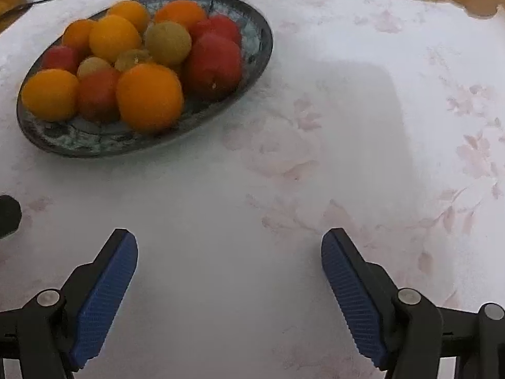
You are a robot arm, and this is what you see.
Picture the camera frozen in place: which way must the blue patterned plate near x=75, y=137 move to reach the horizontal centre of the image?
Right
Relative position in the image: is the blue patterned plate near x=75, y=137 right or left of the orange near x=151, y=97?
Left
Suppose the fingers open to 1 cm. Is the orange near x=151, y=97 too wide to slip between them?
Yes
